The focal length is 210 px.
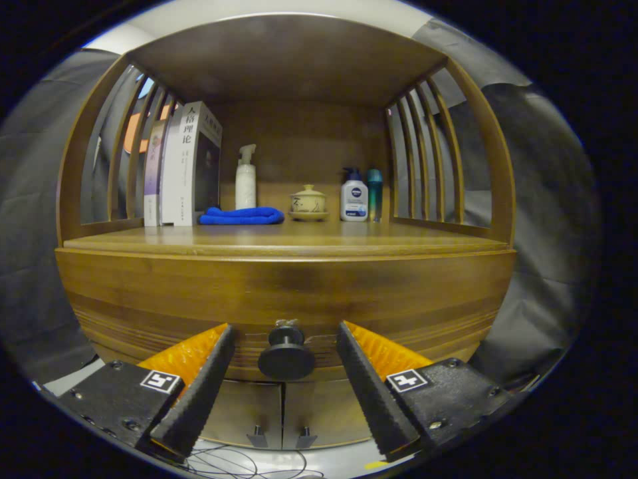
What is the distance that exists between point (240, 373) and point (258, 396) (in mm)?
40

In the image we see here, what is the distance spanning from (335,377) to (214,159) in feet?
1.57

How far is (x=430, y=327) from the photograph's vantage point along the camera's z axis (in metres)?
0.16

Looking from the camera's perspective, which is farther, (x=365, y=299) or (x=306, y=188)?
(x=306, y=188)

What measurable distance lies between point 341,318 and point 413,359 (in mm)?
71

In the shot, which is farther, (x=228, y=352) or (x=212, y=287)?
(x=212, y=287)

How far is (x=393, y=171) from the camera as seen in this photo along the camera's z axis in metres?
0.48

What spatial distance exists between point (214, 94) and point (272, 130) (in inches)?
7.56

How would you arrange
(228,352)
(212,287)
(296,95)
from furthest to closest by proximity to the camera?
(296,95), (212,287), (228,352)

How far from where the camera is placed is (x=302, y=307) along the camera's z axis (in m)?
0.14

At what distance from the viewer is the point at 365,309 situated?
0.15 metres

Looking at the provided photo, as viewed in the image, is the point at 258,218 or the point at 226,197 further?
the point at 226,197

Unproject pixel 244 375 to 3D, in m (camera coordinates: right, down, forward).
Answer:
(-0.060, 0.136, 0.141)

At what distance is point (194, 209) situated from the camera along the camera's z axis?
1.006ft

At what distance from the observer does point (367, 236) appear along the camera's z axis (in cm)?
21.3

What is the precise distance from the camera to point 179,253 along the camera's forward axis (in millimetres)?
131

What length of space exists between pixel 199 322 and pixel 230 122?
51.5 centimetres

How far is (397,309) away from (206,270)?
0.488ft

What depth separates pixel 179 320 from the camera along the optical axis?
13.0cm

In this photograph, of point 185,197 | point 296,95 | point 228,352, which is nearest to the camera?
point 228,352

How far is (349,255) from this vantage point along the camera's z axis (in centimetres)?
15.1

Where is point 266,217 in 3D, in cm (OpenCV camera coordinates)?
(-8.3, -4.0, 33.4)

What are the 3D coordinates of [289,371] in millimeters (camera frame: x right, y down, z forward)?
(-16, 99, 113)
